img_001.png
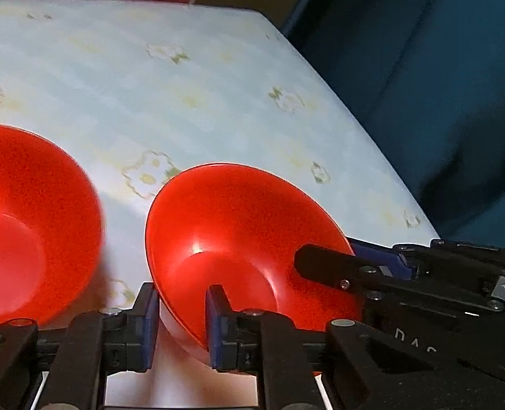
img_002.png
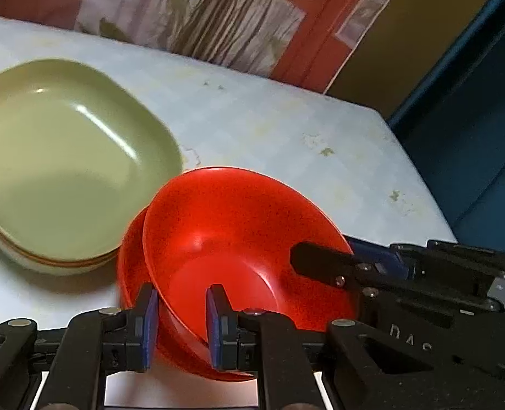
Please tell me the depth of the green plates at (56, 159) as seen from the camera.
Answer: 26.6 cm
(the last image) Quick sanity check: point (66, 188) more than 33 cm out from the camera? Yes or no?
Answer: no
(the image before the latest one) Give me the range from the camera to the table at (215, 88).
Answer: 39.5 cm
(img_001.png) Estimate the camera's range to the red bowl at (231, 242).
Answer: 23.0 cm
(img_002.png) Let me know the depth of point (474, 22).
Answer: 64.5 cm
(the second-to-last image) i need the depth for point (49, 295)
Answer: 18.0 cm
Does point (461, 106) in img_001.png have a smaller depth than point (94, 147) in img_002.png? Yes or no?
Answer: no
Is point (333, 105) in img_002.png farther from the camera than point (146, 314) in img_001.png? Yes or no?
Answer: yes
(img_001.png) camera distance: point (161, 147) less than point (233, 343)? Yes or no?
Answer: no
